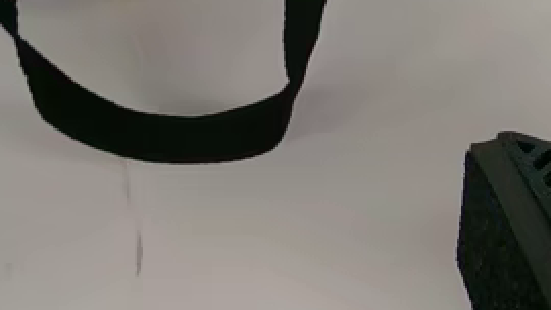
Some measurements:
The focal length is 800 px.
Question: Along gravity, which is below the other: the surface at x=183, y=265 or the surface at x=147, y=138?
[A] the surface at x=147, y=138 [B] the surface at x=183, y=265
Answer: [B] the surface at x=183, y=265

